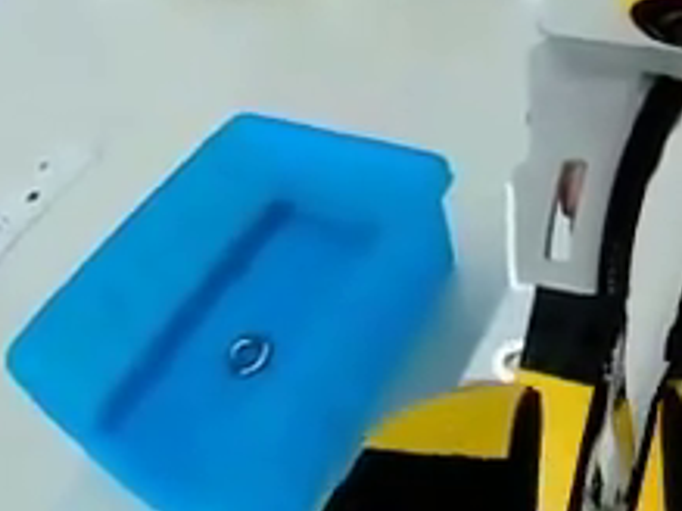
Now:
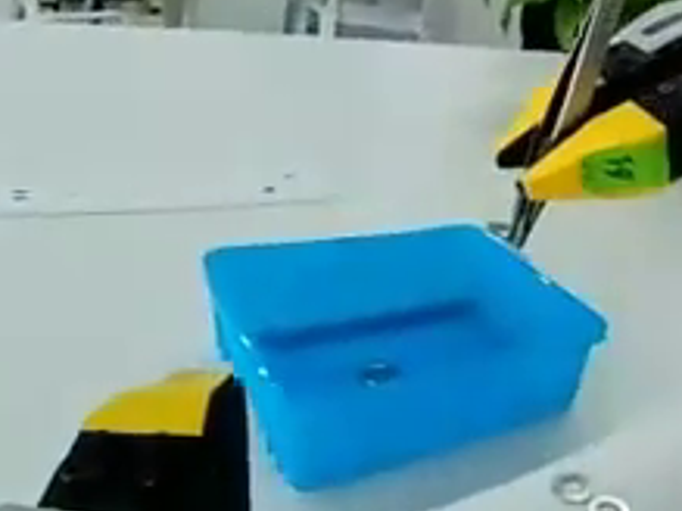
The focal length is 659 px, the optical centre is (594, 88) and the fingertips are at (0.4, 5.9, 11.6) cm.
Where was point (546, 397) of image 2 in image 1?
[428, 269]
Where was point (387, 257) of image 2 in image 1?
[178, 207]
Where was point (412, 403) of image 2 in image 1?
[308, 370]
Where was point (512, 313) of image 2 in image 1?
[340, 198]
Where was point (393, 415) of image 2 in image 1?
[296, 398]
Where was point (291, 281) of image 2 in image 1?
[103, 313]
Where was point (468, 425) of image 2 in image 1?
[378, 355]
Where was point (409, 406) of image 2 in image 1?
[306, 376]
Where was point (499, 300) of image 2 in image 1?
[317, 190]
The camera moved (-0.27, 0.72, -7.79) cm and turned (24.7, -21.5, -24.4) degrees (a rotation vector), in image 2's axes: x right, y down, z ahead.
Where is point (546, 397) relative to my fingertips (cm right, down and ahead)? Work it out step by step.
Match in image 1: (428, 269)
Lens distortion: too large to triangulate
Estimated depth ≈ 29.0 cm
Right of the camera ≈ -2.3 cm
Down from the camera ≈ 14.8 cm
From the fingertips = (right, down, depth) - fingertips = (-2.3, 14.8, 29.0) - (0.4, 5.9, 11.6) = (-2.7, 8.9, 17.4) cm
Would closing now pinch that exact spot? no
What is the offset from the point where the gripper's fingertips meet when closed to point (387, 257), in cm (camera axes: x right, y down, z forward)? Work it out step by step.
Match in image 1: (178, 207)
Lens distortion: too large to triangulate
Estimated depth ≈ 33.9 cm
Right of the camera ≈ -11.3 cm
Down from the camera ≈ 9.2 cm
From the fingertips = (right, down, depth) - fingertips = (-11.3, 9.2, 33.9) - (0.4, 5.9, 11.6) = (-11.7, 3.3, 22.3) cm
Would closing now pinch that exact spot? no
